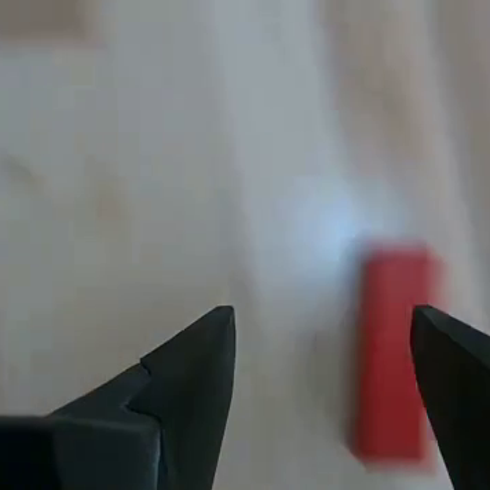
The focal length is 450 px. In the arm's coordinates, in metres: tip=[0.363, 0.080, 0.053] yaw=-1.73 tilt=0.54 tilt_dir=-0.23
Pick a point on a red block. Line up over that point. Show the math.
Red block: pixel (395, 350)
Spot straight below the gripper: (300, 327)
Gap right in the image ≈ 0.032 m
Gap up in the image ≈ -0.007 m
Image right, in the arm's axes = (cos(yaw), sin(yaw)) = (cos(-1.73), sin(-1.73)) = (-0.159, -0.987)
Image up, in the arm's axes = (-sin(yaw), cos(yaw)) = (0.987, -0.159)
Move = gap right × image right + gap up × image up = 0.032 × (-0.159, -0.987) + (-0.007) × (0.987, -0.159) = (-0.012, -0.030) m
Target = tip + move = (0.363, 0.080) + (-0.012, -0.030) = (0.351, 0.050) m
Distance to move = √((-0.012)² + (-0.030)²) = 0.032 m
Lined up already (within 0.02 m)? 0.032 ≥ 0.02, so no
